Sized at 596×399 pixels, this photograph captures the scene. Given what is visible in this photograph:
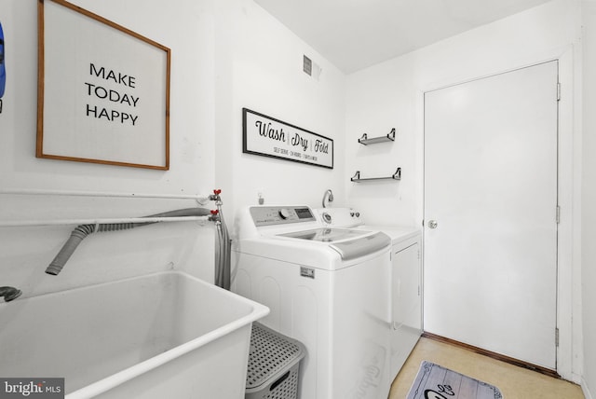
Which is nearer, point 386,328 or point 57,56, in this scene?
point 57,56

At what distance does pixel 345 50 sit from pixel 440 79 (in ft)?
2.96

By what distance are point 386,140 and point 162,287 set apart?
220 cm

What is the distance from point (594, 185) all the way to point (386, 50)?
1820 millimetres

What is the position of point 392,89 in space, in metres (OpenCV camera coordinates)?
(0.94, -1.10, 2.40)

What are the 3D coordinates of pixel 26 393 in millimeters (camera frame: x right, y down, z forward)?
(-584, 418, 521)

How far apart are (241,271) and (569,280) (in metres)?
2.16

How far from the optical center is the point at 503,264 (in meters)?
1.86

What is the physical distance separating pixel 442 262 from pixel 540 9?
200 centimetres

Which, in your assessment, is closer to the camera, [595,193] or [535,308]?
[595,193]

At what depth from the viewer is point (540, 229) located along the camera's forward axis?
1.72 meters

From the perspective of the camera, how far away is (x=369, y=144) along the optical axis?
100 inches

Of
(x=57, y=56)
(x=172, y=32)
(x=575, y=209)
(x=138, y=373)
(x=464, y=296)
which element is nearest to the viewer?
(x=138, y=373)

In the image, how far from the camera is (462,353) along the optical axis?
75.8 inches

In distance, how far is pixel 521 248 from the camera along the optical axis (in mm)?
1793

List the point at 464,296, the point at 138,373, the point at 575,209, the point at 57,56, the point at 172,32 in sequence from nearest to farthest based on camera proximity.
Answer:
the point at 138,373 < the point at 57,56 < the point at 172,32 < the point at 575,209 < the point at 464,296

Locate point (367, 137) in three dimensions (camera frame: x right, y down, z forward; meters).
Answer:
(0.73, -0.65, 2.55)

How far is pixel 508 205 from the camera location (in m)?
1.84

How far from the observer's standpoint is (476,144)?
6.48 feet

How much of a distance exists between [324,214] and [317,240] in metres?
0.74

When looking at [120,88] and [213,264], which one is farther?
[213,264]

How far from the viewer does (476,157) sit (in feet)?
6.48

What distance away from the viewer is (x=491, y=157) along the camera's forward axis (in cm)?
191
